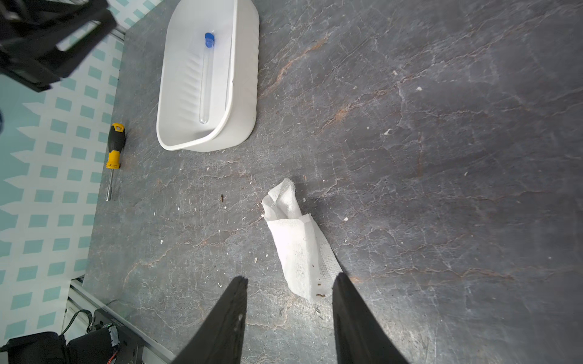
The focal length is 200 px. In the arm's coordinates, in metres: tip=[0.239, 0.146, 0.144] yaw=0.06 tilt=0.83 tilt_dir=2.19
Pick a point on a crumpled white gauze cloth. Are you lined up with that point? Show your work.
Crumpled white gauze cloth: at (296, 240)
Spot straight below the gripper: (354, 256)
Error right in the picture ≈ -0.048 m
Error up in the picture ≈ 0.015 m
Picture right, in the arm's axes = (cos(yaw), sin(yaw)) = (cos(0.06), sin(0.06)) = (0.998, 0.060)
Picture up, in the arm's axes = (-sin(yaw), cos(yaw)) = (-0.060, 0.998)
Move = error right * picture right + error up * picture up = -0.048 * (0.998, 0.060) + 0.015 * (-0.060, 0.998) = (-0.049, 0.012) m
Goal = tip + move = (0.239, 0.146) + (-0.049, 0.012) = (0.190, 0.158) m
Distance to move = sqrt((-0.049)^2 + 0.012^2) = 0.050 m
Lined up (within 0.02 m)? 0.050 >= 0.02, so no
